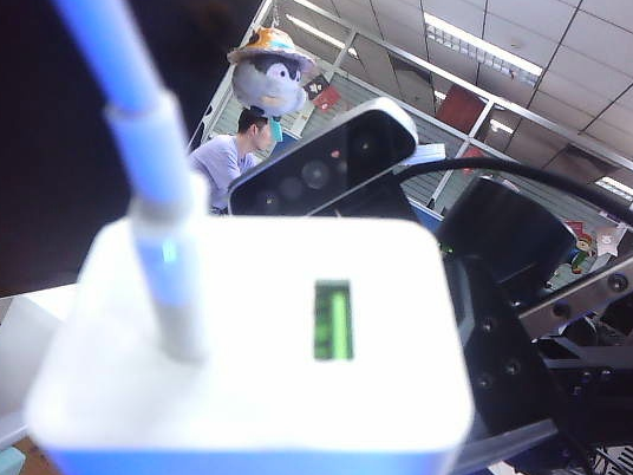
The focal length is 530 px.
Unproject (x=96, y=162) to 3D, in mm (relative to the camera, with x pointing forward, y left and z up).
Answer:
(350, 141, 48)

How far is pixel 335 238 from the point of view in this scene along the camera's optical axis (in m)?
0.08

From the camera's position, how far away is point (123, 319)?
0.07 m

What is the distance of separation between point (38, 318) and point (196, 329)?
0.47 meters

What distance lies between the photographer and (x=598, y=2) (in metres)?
3.17

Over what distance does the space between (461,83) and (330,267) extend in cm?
537.1

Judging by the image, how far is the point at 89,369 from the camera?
2.46 inches

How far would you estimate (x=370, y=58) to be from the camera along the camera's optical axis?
5.44 metres

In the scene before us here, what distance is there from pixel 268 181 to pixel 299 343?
14.2 cm

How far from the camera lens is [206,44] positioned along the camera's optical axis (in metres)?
0.39

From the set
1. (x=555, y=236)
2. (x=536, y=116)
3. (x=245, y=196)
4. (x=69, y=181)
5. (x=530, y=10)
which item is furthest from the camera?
(x=536, y=116)

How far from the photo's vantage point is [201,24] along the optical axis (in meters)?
0.37

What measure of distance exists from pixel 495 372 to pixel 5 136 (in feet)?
0.82

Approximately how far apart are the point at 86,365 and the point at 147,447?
13 millimetres

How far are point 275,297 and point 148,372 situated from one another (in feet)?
0.06

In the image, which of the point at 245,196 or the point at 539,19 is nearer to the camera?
the point at 245,196

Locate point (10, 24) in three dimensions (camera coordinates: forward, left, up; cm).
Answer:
(23.6, 13.2, 9.2)

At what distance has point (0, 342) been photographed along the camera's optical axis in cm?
47.5

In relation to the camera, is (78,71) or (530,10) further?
(530,10)

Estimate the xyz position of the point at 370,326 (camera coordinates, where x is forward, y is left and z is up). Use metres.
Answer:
(0.065, -0.007, -0.011)

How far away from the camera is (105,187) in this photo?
0.38 m

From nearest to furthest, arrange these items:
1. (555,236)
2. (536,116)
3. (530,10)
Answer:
(555,236)
(530,10)
(536,116)

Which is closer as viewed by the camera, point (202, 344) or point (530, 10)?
point (202, 344)
